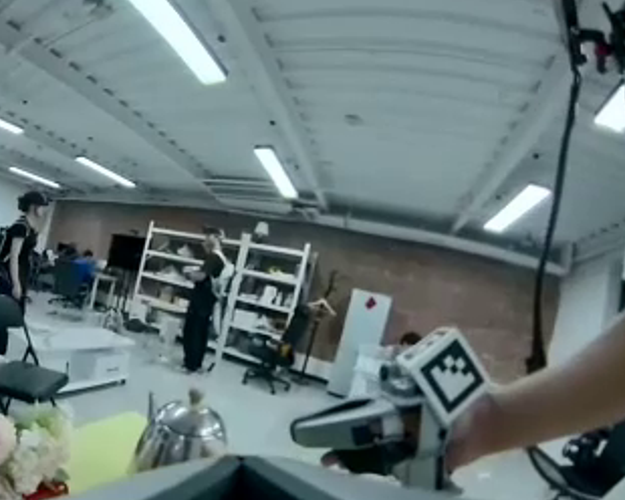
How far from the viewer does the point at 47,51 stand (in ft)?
6.296

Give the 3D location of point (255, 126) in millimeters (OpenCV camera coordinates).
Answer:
(-573, -1360, 3251)

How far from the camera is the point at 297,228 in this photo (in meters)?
4.973

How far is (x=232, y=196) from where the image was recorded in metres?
4.652

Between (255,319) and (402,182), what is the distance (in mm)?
2739

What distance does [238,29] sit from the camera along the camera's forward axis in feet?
5.680

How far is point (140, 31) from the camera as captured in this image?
1.933 meters

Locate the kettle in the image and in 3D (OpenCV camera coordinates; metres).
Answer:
[182, 432], at (-0.150, 0.221, 0.302)

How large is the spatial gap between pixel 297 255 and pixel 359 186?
1.282 metres

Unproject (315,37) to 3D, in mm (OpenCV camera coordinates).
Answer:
(84, -1478, 2012)

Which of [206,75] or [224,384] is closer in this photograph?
[206,75]

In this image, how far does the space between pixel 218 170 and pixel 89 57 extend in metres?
2.570

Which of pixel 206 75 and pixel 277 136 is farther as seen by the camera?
pixel 277 136

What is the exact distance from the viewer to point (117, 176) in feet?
13.529

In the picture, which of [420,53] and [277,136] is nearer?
[420,53]

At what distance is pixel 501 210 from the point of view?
304.8 centimetres

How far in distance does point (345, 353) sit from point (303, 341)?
0.740 m

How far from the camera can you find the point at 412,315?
4.439 meters
